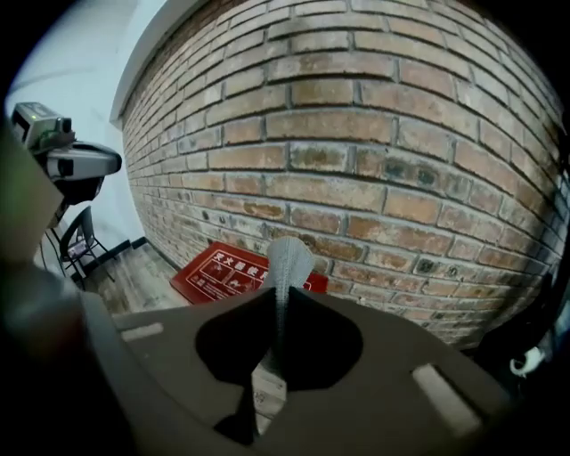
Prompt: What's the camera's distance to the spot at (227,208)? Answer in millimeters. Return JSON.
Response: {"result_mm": 369}

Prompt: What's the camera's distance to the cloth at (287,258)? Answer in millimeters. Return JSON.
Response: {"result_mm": 108}

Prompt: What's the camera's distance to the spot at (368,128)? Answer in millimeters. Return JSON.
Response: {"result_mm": 172}

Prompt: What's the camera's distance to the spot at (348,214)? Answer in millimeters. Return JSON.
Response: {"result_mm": 244}

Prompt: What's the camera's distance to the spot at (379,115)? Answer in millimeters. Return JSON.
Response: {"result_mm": 155}

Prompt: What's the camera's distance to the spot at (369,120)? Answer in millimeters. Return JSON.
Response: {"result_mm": 166}

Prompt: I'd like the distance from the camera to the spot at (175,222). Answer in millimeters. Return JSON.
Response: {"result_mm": 566}

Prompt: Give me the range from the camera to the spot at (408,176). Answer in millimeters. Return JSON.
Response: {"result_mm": 174}

